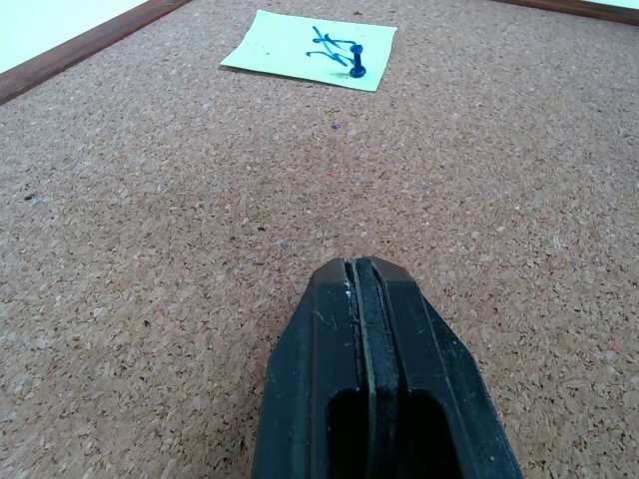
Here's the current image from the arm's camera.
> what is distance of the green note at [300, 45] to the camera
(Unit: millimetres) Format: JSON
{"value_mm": 196}
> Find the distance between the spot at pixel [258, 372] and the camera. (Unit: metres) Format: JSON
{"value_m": 0.092}
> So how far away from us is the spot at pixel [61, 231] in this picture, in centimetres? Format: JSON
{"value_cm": 11.9}
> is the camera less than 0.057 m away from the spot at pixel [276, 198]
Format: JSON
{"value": false}
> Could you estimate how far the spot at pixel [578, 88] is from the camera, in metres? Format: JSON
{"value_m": 0.175}
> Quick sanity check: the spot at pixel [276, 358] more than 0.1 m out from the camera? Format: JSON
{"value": false}
